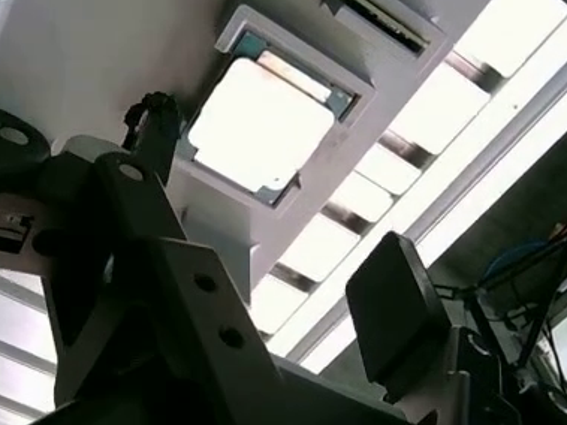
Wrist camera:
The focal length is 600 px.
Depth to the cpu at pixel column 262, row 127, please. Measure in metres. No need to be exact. Estimated at 0.22 m.
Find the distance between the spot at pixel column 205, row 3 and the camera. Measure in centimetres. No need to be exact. Estimated at 21 cm.
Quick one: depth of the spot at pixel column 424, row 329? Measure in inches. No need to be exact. It's roughly 5 in from the lens.
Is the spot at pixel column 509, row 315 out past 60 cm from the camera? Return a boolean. true
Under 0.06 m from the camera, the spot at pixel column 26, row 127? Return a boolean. false
